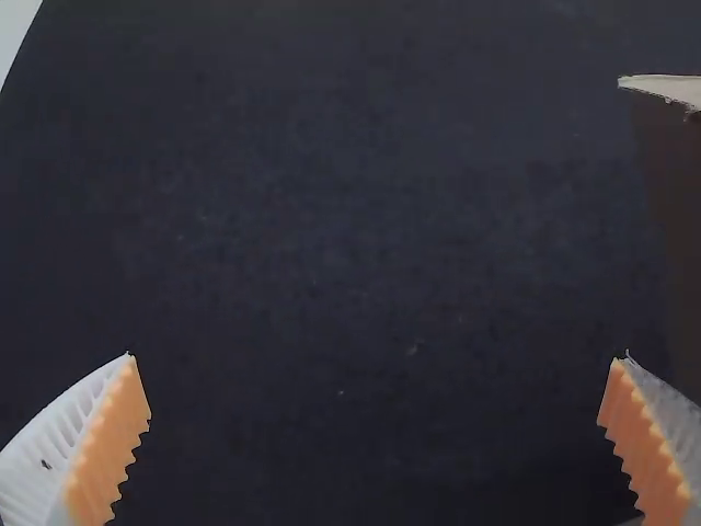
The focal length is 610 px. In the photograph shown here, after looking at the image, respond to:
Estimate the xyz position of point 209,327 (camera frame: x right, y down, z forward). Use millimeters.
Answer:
(-78, 25, 273)

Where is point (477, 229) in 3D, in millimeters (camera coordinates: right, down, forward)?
(49, -22, 293)

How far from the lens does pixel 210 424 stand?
251mm

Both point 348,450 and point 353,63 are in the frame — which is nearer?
point 348,450

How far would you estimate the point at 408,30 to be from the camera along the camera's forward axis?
36.6 cm

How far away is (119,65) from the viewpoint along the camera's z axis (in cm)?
36.6

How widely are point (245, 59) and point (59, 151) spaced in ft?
0.447

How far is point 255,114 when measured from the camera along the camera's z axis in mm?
334

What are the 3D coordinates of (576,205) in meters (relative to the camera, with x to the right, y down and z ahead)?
(0.104, -0.036, 0.299)

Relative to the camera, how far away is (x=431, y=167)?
0.312 metres

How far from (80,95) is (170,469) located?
0.868 feet

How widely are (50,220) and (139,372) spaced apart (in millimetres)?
119

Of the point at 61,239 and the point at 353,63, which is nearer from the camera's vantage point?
the point at 61,239

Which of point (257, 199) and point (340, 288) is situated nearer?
point (340, 288)

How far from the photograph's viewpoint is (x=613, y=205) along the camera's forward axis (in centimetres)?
29.8

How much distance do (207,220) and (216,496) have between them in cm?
14.0

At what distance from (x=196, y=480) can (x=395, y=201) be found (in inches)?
6.55

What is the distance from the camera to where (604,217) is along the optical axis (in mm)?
295

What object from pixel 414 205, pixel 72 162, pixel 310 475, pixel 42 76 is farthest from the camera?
pixel 42 76

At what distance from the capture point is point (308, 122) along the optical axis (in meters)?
0.329

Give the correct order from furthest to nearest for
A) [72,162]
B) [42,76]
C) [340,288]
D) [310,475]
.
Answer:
[42,76], [72,162], [340,288], [310,475]

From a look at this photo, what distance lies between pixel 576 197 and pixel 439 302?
0.096 m

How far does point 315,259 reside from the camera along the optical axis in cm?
28.8
